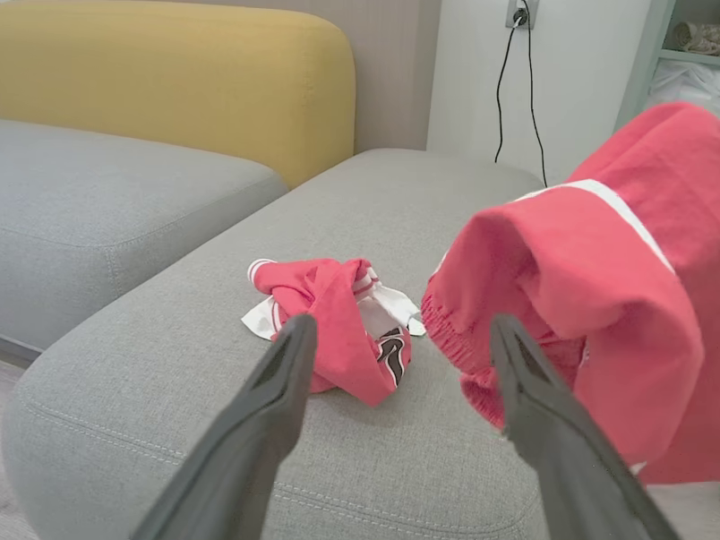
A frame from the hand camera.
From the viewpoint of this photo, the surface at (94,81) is 128.9 cm away.
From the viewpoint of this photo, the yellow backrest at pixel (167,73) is 118.5 cm away.
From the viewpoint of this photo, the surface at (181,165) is 101.6 cm away.
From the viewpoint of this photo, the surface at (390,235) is 68.5 cm away.
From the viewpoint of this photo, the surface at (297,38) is 105.6 cm away.
